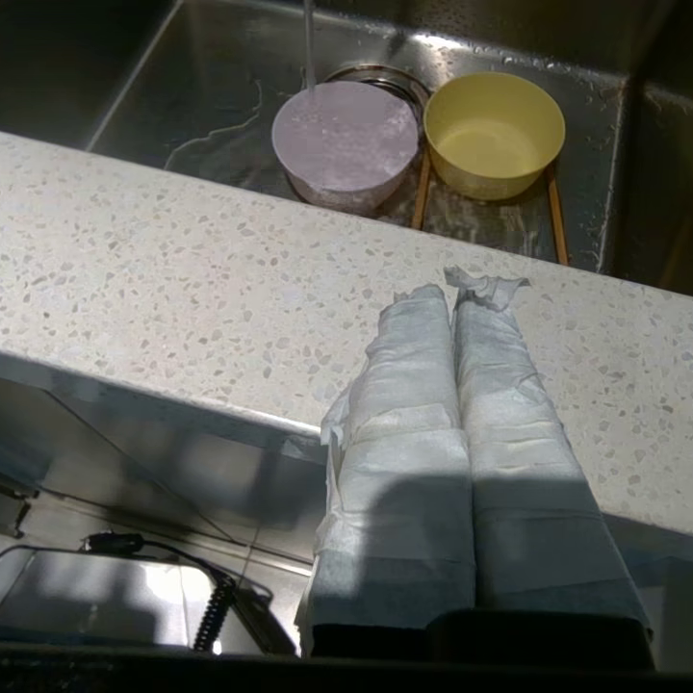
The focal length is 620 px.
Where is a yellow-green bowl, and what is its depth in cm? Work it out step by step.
Pixel: (495, 130)
Edge pixels: (483, 71), (509, 199)
Size in the image = sqrt((509 - 483)^2 + (199 - 71)^2) = 131 px
Real size: about 11.8 cm
Distance from the camera = focal length * real size / size in the image = 620 * 11.8 / 131 = 55.8 cm
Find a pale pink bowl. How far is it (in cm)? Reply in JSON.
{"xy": [346, 135], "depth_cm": 52.1}
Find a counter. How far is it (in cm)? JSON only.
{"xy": [153, 269], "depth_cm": 25.4}
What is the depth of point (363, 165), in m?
0.512
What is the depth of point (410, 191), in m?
0.543
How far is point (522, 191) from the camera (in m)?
0.538
